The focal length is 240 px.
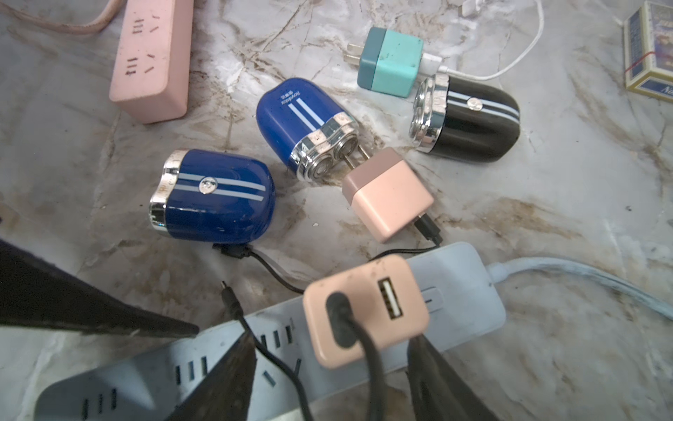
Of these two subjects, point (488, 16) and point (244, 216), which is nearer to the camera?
point (244, 216)

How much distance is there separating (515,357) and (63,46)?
0.44m

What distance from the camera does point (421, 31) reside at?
23.1cm

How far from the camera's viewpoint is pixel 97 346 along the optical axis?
0.461 feet

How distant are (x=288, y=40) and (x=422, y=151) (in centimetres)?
16.3

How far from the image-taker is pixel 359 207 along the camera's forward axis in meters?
0.15

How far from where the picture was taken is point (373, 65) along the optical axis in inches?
7.25

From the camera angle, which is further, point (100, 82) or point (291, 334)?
point (100, 82)

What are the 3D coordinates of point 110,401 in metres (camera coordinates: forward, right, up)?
(0.107, -0.101, -0.082)

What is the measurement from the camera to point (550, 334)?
0.462ft

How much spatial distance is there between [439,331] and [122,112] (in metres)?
0.28

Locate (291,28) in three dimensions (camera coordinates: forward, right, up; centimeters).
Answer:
(23.3, -3.9, 16.6)

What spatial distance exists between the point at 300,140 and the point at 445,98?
103 mm

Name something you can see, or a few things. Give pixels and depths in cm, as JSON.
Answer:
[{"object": "grey power strip", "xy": [455, 288], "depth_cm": 12.3}, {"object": "black shaver", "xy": [470, 120], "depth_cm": 15.8}, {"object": "blue electric shaver", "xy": [215, 204], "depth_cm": 13.7}, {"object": "teal adapter", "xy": [393, 61], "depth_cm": 18.2}, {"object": "loose pink adapter", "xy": [389, 193], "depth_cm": 14.5}]

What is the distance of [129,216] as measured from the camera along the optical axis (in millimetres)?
168

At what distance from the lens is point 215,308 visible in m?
0.15

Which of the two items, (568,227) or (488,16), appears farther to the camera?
(488,16)

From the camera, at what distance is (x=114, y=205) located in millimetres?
171
